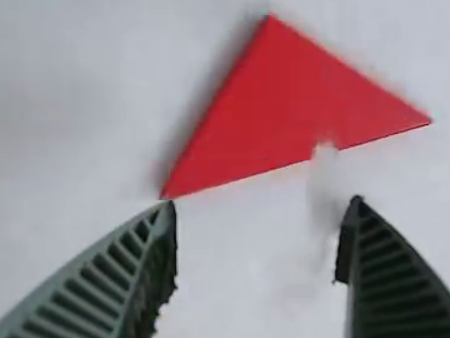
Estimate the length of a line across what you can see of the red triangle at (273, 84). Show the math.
Physical span ≈ 4.7 cm
Edges: (256, 23), (297, 163)
Span in the image = √((297 - 256)² + (163 - 23)²) = 146 px
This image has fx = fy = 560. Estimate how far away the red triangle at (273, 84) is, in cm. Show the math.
Distance = focal length × physical span / span in the image = 560 × 4.7 / 146 = 18.0 cm
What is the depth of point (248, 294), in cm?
18.8
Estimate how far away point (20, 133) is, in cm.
17.9
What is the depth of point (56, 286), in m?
0.096
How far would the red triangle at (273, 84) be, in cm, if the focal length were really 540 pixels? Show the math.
Distance = focal length × physical span / span in the image = 540 × 4.7 / 146 = 17.4 cm
